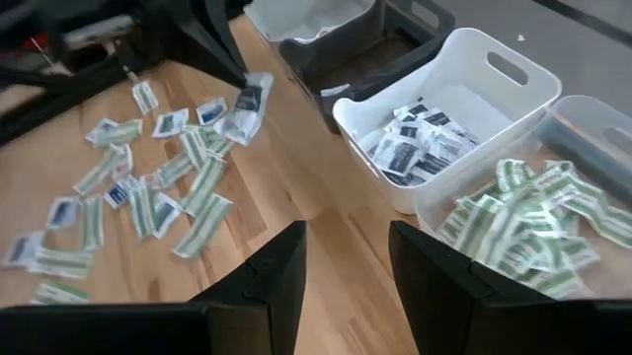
please estimate depth for the dark bin
0.496 m

